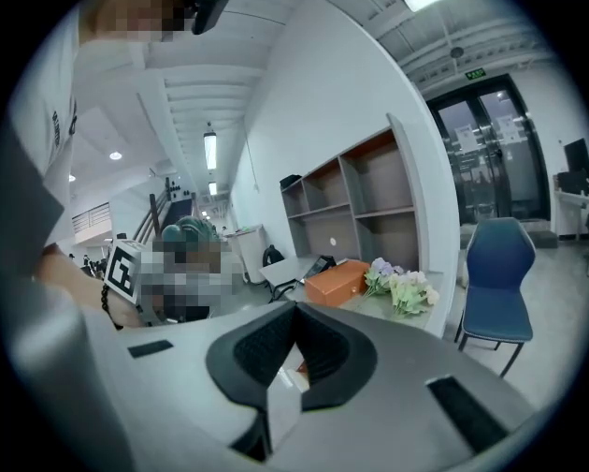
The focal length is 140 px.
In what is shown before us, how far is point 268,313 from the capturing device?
86mm

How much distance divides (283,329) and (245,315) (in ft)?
0.09

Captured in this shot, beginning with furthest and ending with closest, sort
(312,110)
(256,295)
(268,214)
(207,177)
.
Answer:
(207,177)
(268,214)
(256,295)
(312,110)

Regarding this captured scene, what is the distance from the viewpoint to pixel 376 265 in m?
0.45

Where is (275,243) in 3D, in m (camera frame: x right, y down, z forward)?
(-0.256, 0.107, 1.852)

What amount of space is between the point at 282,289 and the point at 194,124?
259.4 cm

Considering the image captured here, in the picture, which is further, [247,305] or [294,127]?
[247,305]

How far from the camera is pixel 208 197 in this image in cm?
390.8

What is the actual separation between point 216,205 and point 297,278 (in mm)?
4307

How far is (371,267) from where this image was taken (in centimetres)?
46.6

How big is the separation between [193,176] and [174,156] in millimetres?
1334

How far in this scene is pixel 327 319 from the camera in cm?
7.8

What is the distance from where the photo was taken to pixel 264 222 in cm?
203.9

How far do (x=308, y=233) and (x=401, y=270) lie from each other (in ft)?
2.51

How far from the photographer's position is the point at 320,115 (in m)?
0.66

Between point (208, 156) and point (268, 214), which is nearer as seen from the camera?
point (268, 214)

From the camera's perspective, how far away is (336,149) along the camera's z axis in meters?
0.66

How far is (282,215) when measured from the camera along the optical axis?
144.4 cm

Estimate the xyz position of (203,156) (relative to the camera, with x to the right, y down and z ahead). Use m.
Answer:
(-1.999, -1.707, 2.484)

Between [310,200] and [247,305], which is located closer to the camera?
[310,200]

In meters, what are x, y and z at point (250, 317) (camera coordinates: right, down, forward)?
(-0.028, 0.051, 0.078)

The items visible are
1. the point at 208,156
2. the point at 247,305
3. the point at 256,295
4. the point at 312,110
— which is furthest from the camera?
the point at 208,156

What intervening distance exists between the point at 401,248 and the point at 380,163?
1.243 feet
